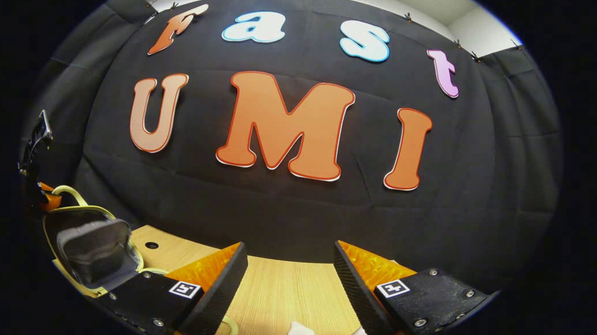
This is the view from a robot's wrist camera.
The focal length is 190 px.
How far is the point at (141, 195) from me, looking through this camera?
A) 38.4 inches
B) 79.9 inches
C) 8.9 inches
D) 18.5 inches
D)
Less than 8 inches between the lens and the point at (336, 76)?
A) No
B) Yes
A)
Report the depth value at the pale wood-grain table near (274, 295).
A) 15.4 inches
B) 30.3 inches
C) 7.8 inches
A)
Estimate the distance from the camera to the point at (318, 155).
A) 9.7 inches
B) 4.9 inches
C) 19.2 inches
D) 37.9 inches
C)
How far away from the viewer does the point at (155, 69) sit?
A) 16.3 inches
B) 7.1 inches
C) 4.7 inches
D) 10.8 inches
A)
